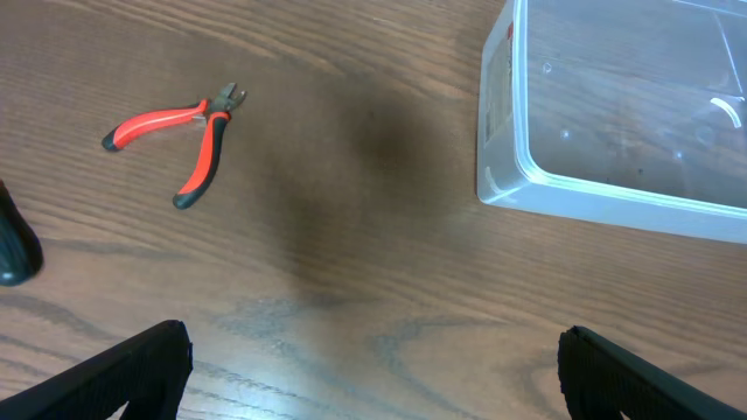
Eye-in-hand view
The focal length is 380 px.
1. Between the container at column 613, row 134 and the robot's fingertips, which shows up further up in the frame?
The container at column 613, row 134 is further up in the frame.
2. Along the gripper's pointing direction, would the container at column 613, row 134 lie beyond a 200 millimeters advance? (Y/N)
Y
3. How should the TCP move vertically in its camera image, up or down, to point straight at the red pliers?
Needs to go up.
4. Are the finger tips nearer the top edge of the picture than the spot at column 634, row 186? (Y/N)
N.
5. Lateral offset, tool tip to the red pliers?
Probably 132 millimeters left.
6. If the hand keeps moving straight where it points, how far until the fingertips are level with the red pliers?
Close to 237 millimeters.
